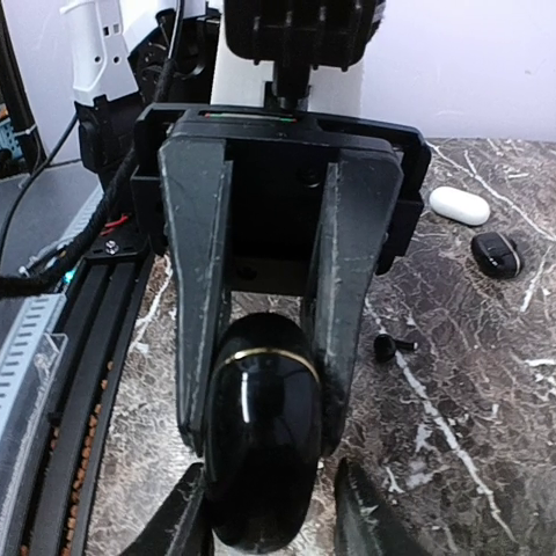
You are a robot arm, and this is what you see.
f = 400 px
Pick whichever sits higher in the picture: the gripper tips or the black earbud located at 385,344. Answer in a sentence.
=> In the picture, the black earbud located at 385,344 appears higher than the gripper tips.
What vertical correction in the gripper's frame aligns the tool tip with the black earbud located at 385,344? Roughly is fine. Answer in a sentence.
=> It's 3 inches down.
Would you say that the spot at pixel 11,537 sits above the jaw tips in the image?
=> No.
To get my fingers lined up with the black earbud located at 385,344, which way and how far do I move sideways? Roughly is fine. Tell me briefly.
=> 3 inches right, more or less.
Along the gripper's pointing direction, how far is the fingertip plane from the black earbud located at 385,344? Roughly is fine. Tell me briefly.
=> 6 inches or so.
